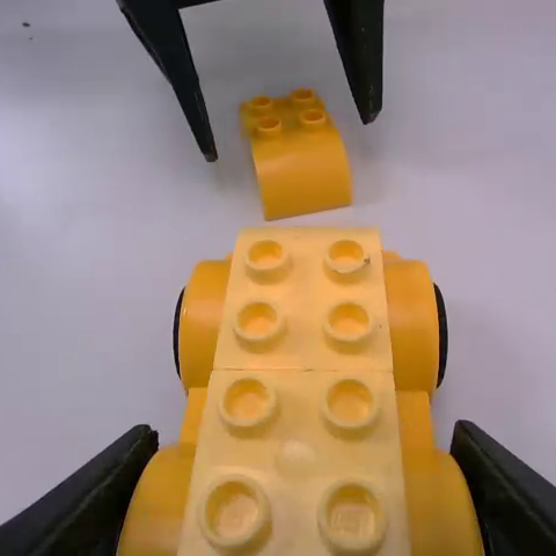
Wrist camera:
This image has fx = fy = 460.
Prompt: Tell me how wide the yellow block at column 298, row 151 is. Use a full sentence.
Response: The real-world width of the yellow block at column 298, row 151 is close to 3.2 centimeters.

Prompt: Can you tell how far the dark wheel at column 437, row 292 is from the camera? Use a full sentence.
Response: The photo places the dark wheel at column 437, row 292 at a depth of 10.3 centimeters.

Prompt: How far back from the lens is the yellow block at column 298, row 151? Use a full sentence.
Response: The depth of the yellow block at column 298, row 151 is 15.5 centimeters.

